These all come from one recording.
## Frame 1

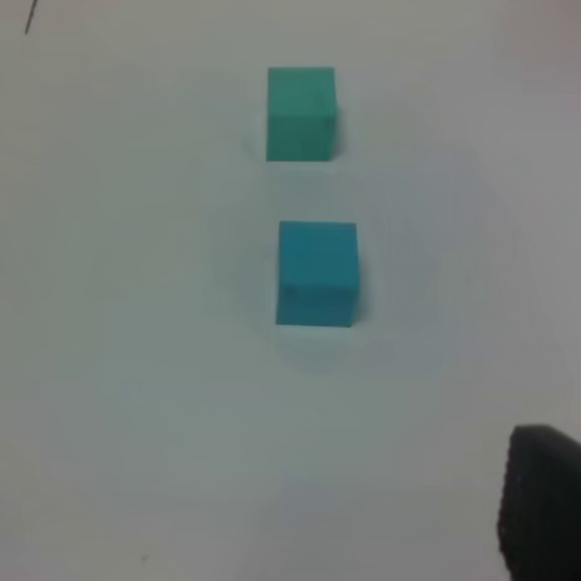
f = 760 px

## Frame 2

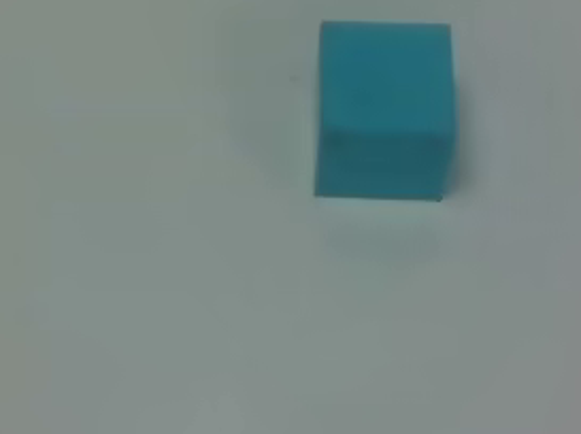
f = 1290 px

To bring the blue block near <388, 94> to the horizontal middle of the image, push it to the left.
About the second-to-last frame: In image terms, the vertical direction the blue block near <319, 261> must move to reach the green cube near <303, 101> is up.
